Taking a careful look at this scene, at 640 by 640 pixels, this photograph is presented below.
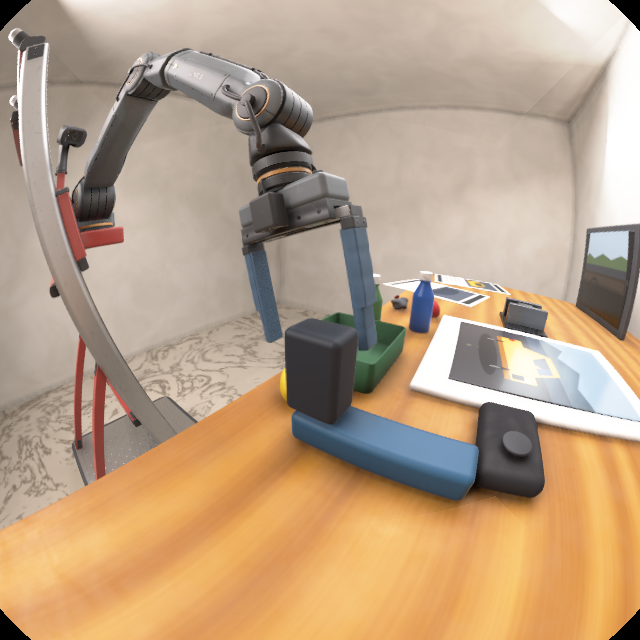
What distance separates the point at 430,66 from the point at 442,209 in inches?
51.43

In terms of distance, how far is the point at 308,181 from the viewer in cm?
21.8

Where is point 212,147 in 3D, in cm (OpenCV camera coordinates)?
(-105.6, -169.4, 201.0)

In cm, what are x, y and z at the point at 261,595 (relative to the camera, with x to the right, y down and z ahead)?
(-3.7, 17.6, 9.5)

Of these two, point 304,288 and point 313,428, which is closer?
point 313,428

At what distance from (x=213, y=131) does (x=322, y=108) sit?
1148 mm

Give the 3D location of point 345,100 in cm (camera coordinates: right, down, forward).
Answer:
(24.9, -214.5, 189.6)

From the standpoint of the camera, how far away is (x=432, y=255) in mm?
2259

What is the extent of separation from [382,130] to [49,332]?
3.449 meters

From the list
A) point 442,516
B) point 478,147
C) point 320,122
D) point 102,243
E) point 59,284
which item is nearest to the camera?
point 442,516

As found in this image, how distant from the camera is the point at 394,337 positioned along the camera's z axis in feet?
1.468

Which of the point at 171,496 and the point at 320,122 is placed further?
the point at 320,122

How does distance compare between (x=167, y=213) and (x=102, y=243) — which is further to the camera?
(x=167, y=213)

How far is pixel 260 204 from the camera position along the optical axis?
0.232m

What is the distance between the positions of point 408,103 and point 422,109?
0.155 m

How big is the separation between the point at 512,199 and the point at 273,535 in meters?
2.622

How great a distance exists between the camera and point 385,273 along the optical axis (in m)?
2.573

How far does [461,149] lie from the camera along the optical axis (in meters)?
1.783

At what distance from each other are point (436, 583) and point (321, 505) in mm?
112

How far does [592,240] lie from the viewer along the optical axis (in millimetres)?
711

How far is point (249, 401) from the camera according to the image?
303 millimetres

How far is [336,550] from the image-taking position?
0.133 meters

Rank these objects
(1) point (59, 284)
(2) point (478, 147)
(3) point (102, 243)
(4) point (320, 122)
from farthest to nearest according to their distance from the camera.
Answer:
(4) point (320, 122)
(2) point (478, 147)
(3) point (102, 243)
(1) point (59, 284)
